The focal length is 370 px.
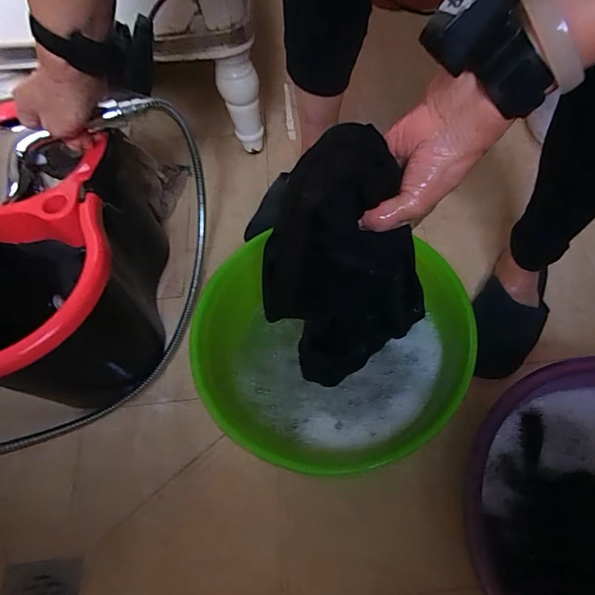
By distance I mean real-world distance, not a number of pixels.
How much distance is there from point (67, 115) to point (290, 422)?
440 mm

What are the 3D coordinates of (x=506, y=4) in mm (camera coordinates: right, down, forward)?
(132, -178, 242)

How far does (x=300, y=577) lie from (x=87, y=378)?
0.40 meters

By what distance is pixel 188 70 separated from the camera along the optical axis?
0.87 metres

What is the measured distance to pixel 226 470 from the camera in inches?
21.49

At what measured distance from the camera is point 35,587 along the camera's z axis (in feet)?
1.62

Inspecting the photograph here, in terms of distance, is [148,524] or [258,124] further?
[258,124]

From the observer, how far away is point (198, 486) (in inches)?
21.14

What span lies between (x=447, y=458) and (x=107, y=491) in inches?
19.27

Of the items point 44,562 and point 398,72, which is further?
point 398,72

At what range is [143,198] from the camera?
0.72 m

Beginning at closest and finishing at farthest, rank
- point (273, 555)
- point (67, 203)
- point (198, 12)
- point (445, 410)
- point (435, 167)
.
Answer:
1. point (435, 167)
2. point (445, 410)
3. point (273, 555)
4. point (67, 203)
5. point (198, 12)

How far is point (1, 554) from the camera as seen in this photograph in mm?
523

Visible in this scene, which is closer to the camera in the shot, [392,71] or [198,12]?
[198,12]

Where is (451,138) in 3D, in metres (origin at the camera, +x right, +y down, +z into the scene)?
(0.123, -0.120, 0.296)

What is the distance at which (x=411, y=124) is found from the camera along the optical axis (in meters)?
0.32

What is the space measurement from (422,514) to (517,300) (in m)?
0.37

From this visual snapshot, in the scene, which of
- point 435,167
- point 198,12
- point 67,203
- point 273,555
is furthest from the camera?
point 198,12

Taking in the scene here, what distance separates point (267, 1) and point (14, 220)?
0.65 meters

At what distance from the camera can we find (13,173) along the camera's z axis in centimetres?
54.9

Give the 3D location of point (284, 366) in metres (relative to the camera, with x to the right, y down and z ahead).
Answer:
(-0.014, 0.107, 0.554)

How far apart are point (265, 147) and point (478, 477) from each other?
75.9 cm

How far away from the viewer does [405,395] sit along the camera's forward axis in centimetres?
49.1
